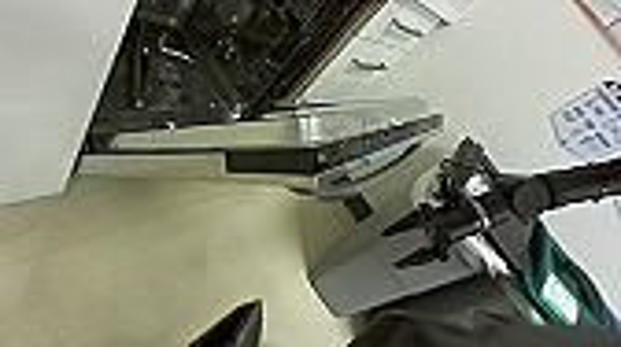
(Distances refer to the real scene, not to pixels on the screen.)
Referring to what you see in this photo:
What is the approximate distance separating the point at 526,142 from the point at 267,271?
1030 mm

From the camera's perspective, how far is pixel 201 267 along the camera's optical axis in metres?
1.037

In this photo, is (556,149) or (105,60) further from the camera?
(556,149)

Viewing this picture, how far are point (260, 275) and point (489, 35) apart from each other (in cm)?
116.2

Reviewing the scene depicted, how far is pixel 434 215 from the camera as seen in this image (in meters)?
0.610

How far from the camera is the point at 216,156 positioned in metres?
0.477

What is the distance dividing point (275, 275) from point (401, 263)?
655mm

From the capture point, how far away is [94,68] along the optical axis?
0.592 metres

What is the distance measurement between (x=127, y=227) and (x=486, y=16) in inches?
53.36

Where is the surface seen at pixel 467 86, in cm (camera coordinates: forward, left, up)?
(124.9, -58.6, 32.5)

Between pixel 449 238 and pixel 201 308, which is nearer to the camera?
pixel 449 238

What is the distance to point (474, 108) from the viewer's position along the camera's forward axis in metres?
1.254

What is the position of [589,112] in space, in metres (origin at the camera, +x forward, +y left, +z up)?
(1.087, -0.907, 0.199)

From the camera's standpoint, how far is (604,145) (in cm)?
108.7

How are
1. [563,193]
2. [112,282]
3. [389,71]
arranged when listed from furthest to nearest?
1. [389,71]
2. [112,282]
3. [563,193]

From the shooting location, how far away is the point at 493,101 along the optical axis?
1220 mm

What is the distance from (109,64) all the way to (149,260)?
22.72 inches

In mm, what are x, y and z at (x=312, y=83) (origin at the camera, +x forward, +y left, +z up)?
(1176, -7, 319)

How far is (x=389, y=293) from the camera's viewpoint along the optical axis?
1136 mm

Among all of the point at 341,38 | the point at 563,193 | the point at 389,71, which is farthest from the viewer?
the point at 389,71

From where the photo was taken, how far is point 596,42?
1039mm

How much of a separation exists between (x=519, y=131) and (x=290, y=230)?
3.060 feet

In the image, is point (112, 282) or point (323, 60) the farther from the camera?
point (323, 60)
